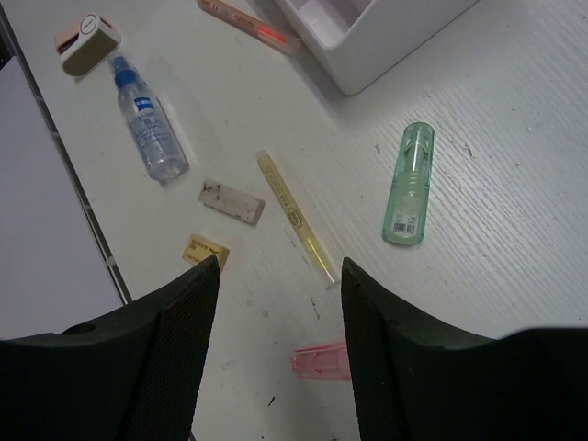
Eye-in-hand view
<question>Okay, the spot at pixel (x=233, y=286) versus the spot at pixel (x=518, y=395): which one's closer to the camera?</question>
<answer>spot at pixel (x=518, y=395)</answer>
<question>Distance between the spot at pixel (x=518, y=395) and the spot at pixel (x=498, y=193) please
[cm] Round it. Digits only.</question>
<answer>23</answer>
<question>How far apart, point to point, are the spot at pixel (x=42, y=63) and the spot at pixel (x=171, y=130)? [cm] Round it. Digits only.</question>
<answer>21</answer>
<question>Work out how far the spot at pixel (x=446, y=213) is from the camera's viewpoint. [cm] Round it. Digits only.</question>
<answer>24</answer>
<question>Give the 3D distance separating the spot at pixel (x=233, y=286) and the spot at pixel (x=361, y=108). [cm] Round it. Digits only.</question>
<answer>17</answer>
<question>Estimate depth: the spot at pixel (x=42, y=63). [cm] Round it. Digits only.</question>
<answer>40</answer>
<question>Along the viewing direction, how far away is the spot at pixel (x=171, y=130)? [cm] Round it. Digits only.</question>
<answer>32</answer>
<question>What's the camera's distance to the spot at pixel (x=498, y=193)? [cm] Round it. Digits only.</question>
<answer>24</answer>
